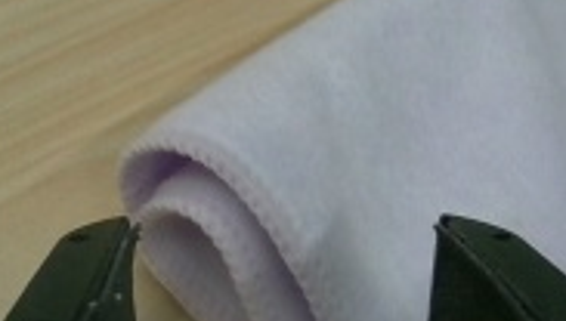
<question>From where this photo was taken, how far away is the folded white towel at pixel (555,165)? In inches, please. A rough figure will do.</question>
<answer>7 in.</answer>
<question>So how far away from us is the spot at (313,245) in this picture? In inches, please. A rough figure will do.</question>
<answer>4 in.</answer>
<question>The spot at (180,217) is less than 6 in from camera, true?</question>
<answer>Yes.</answer>
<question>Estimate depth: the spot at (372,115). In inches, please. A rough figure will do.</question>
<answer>6 in.</answer>
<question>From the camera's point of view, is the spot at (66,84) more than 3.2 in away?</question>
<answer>Yes.</answer>
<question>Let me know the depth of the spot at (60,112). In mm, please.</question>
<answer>152 mm.</answer>
